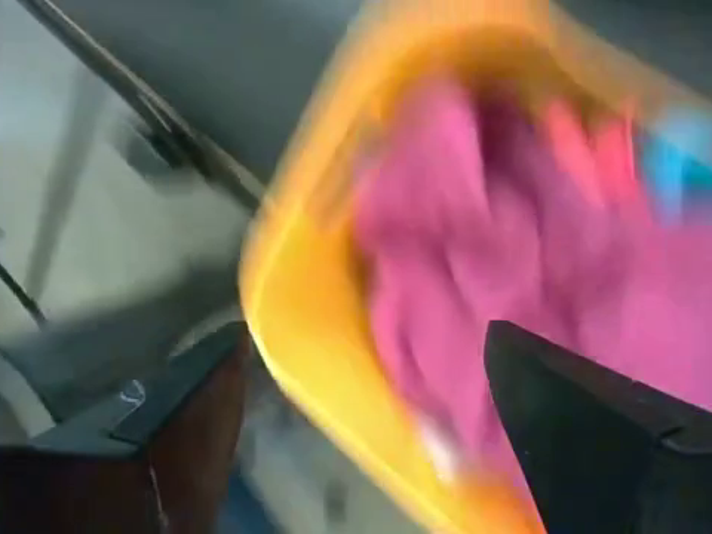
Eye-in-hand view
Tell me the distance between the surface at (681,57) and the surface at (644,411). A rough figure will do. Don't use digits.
Twenty-two centimetres
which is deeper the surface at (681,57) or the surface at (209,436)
The surface at (681,57)
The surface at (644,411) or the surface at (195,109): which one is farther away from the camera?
The surface at (195,109)
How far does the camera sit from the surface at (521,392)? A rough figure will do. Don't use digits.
Nine centimetres
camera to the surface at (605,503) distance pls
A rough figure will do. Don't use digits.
Seven centimetres
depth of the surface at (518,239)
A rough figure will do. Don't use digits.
Twenty-one centimetres
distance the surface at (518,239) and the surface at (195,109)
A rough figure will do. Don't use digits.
Twenty-six centimetres
